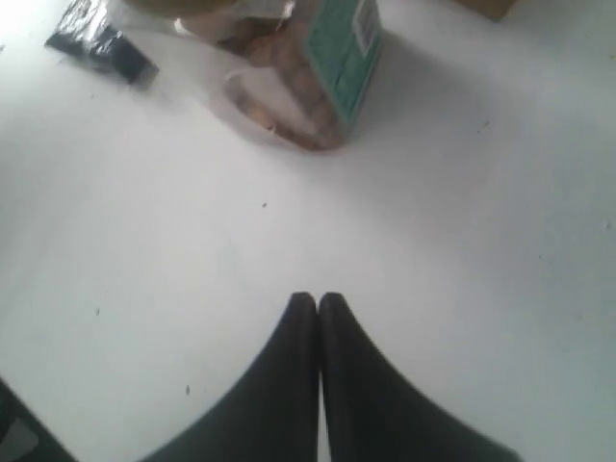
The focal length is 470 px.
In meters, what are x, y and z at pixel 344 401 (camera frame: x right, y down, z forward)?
(0.006, 0.030, 0.075)

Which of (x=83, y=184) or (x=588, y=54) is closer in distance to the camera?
(x=588, y=54)

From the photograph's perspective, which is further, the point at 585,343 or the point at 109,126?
the point at 109,126

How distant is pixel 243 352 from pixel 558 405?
17.5 centimetres

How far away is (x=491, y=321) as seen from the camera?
262 mm

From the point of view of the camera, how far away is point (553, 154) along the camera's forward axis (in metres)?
0.278

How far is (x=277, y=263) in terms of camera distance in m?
0.305

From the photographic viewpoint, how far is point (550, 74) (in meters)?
0.291

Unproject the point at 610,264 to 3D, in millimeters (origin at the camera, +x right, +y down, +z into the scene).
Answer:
(161, 29, 255)

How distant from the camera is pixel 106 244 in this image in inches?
13.48

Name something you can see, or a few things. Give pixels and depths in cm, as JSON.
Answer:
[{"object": "jar", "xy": [308, 87], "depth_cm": 22.9}]

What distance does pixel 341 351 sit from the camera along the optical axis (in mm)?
90

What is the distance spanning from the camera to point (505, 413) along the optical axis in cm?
24.8

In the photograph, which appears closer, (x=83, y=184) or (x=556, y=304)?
(x=556, y=304)

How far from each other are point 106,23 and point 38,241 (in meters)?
0.181

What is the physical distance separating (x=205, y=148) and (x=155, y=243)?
0.076 meters

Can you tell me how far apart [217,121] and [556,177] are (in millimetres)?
226

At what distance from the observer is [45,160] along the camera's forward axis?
0.379m
